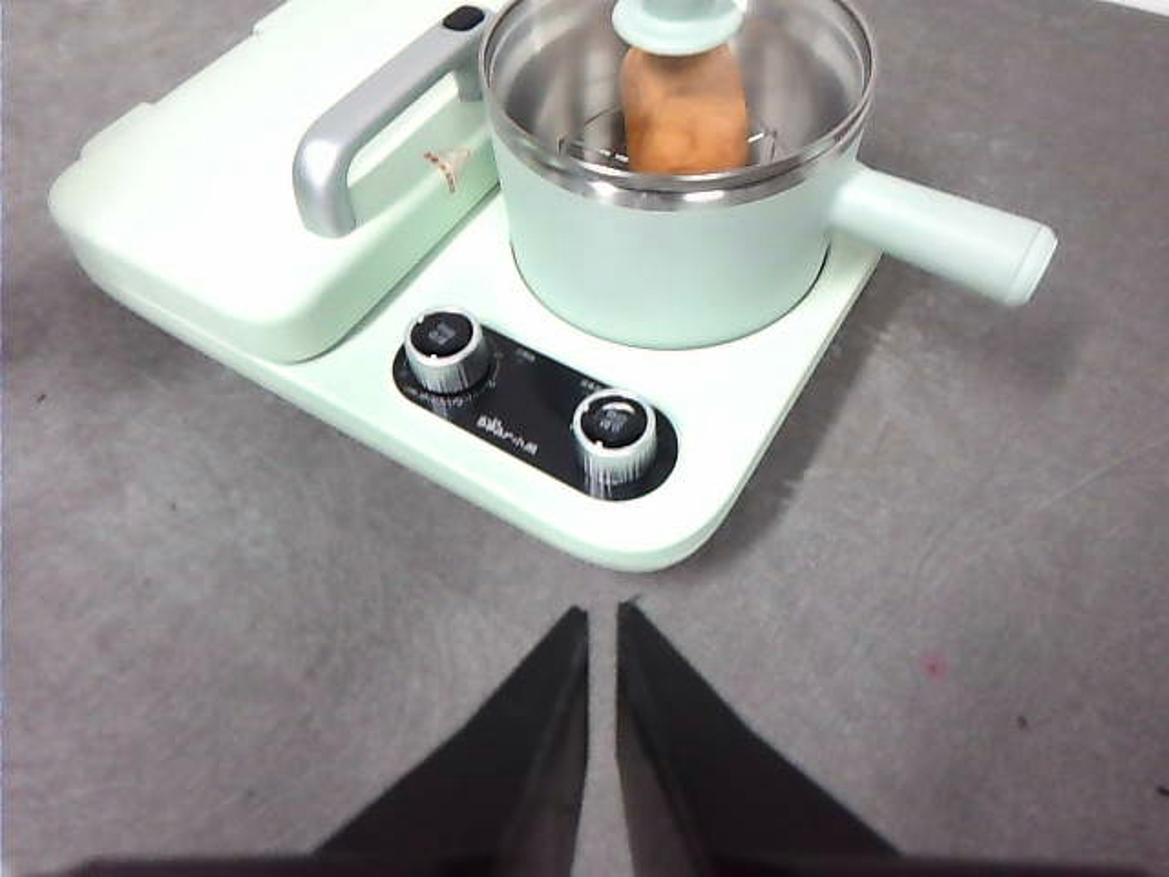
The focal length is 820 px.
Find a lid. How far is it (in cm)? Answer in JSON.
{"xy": [176, 211], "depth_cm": 37.7}
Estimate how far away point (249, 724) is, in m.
0.337
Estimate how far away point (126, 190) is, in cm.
38.6
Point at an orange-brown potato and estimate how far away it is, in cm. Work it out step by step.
Location: (687, 126)
Opposite edges: (626, 113), (746, 108)
Span in the image = √((746 - 626)² + (113 - 108)²) = 120 px
True span ≈ 4.9 cm
Distance from the camera = focal length × true span / span in the image = 820 × 4.9 / 120 = 33.5 cm
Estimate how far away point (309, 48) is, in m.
0.447
